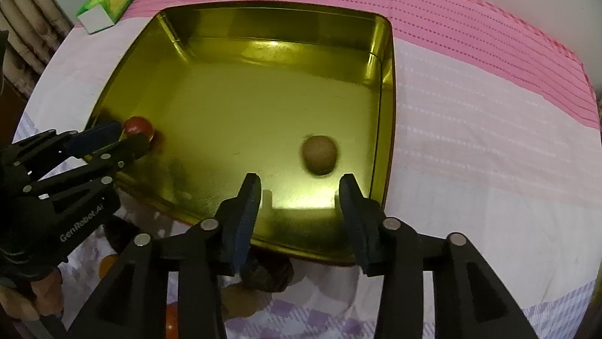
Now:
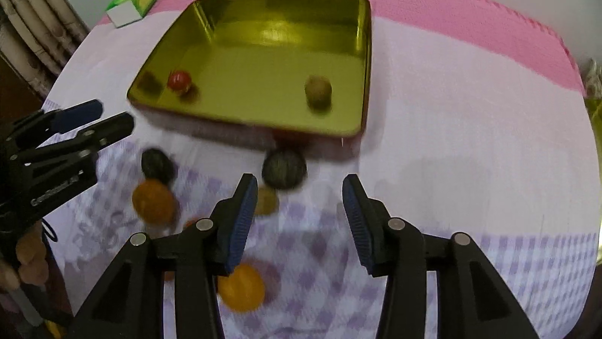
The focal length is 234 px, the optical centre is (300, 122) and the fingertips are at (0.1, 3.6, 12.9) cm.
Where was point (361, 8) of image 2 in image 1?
[377, 30]
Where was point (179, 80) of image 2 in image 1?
[136, 131]
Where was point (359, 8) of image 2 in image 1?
[375, 30]
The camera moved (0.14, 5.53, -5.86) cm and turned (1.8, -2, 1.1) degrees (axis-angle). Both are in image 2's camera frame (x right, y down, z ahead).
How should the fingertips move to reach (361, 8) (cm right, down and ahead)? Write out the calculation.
Match in image 1: (377, 30)
Lens distortion: too large to triangulate
Depth by eye ≈ 23.2 cm
Right of the camera ≈ 6.8 cm
Down from the camera ≈ -12.7 cm
From the fingertips = (right, down, depth) − fingertips = (6.8, -12.7, 23.2) − (0.1, 3.6, 12.9) = (6.7, -16.3, 10.3) cm
Between the fingers? no
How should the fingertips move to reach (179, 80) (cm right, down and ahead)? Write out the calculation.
Match in image 1: (136, 131)
Lens distortion: too large to triangulate
Depth by eye ≈ 23.0 cm
Right of the camera ≈ -13.2 cm
Down from the camera ≈ -4.6 cm
From the fingertips = (right, down, depth) − fingertips = (-13.2, -4.6, 23.0) − (0.1, 3.6, 12.9) = (-13.3, -8.2, 10.1) cm
Between the fingers? no
